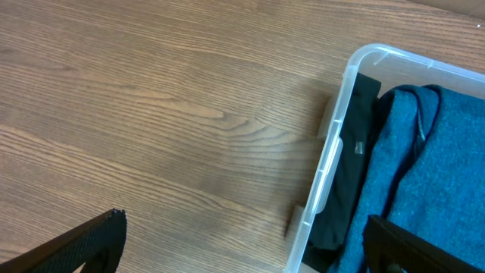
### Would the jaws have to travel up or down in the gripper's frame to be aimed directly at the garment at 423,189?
Down

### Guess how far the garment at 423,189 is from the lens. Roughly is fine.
0.23 m

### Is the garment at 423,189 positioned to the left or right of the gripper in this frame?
Right

